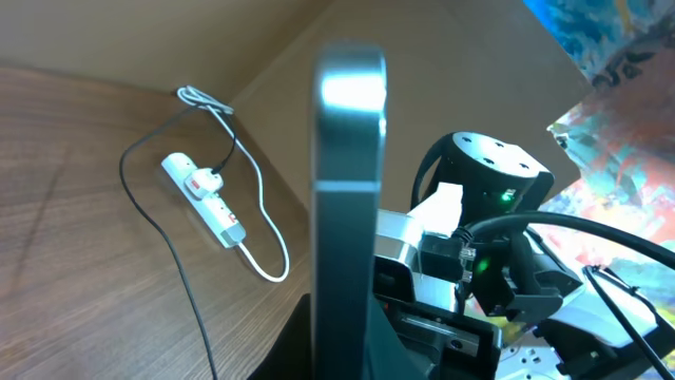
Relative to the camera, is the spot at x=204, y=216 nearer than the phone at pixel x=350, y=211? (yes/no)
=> no
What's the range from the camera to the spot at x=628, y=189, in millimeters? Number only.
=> 2131
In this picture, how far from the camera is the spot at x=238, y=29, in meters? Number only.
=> 0.787
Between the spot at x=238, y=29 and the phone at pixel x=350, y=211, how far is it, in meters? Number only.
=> 0.861
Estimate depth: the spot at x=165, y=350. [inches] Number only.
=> 16.2
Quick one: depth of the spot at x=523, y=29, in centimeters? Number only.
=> 84.4
